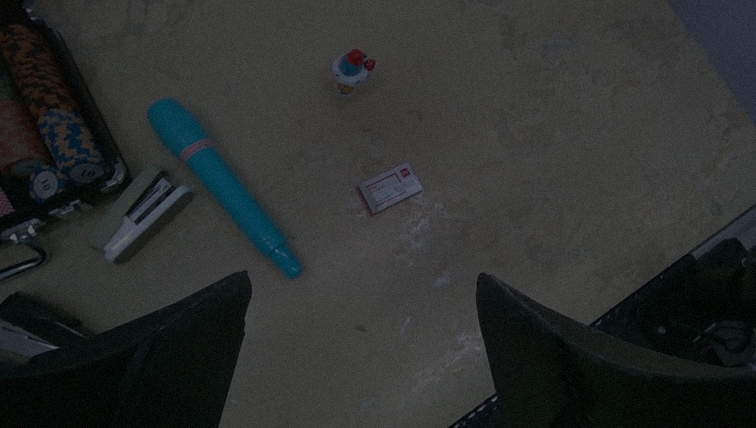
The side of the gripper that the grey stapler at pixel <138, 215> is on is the left.
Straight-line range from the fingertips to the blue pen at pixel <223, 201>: 302 mm.
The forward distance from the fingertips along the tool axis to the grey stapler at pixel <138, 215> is 181 mm.
